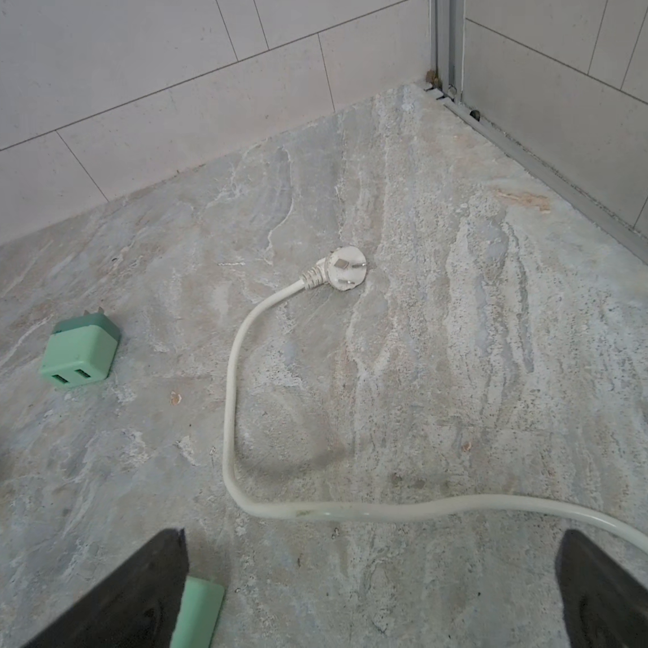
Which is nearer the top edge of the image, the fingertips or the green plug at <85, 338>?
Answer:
the green plug at <85, 338>
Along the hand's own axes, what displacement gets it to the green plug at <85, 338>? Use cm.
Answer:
left: 20.5 cm / down: 4.4 cm / forward: 19.7 cm
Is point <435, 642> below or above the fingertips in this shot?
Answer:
below
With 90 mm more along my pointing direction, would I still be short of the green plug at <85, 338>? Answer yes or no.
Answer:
yes
